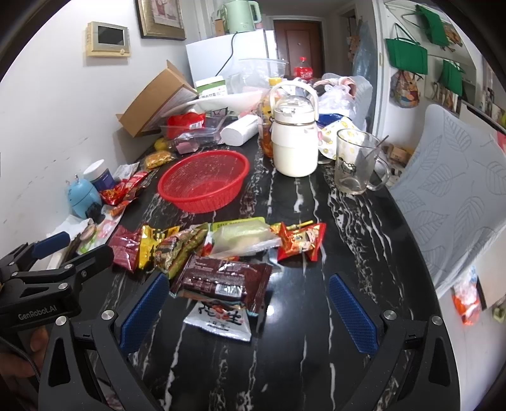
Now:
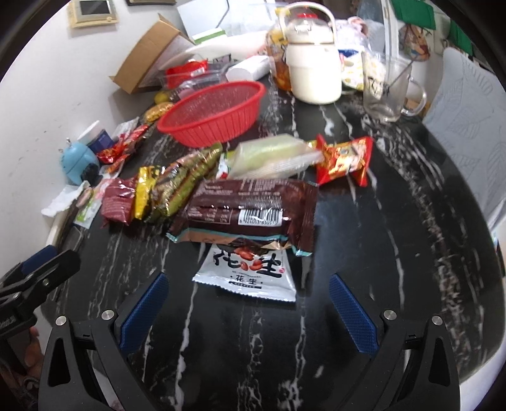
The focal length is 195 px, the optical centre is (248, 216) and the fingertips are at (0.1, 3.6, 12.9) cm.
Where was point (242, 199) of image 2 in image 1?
[219, 276]
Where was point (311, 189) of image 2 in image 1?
[266, 270]
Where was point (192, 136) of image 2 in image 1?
[185, 205]
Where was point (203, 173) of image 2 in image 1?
[193, 246]
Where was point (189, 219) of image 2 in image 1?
[184, 285]
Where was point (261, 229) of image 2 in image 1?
[229, 297]
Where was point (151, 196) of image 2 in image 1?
[153, 255]
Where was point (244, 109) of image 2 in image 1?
[229, 188]
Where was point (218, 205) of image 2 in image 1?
[203, 278]
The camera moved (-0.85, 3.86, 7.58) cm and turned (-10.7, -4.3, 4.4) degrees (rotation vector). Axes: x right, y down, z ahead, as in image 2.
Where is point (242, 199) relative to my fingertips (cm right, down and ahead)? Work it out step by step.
Same point in image 1: (219, 276)
Lens distortion: too large to triangulate
Estimated depth ~ 13.1 cm
Right of the camera = (x - centre x) * depth / focal length = (242 - 248) * 13.1 / 195 = -0.4 cm
Down from the camera = (y - centre y) * depth / focal length = (199 - 216) * 13.1 / 195 = -1.1 cm
From the fingertips = (right, down, depth) - fingertips = (-0.4, -1.1, 13.1) - (0.1, 3.6, 12.9) = (-0.5, -4.7, 0.2) cm
Would closing now pinch that exact spot? no
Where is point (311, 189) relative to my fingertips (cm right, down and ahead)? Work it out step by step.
Same point in image 1: (266, 270)
Lens distortion: too large to triangulate
Estimated depth ~ 14.5 cm
Right of the camera = (x - centre x) * depth / focal length = (311 - 248) * 14.5 / 195 = 4.7 cm
Down from the camera = (y - centre y) * depth / focal length = (189 - 216) * 14.5 / 195 = -2.0 cm
From the fingertips = (right, down, depth) - fingertips = (4.7, -2.0, 14.5) - (0.1, 3.6, 12.9) = (4.6, -5.6, 1.6) cm
Would closing now pinch that exact spot? no
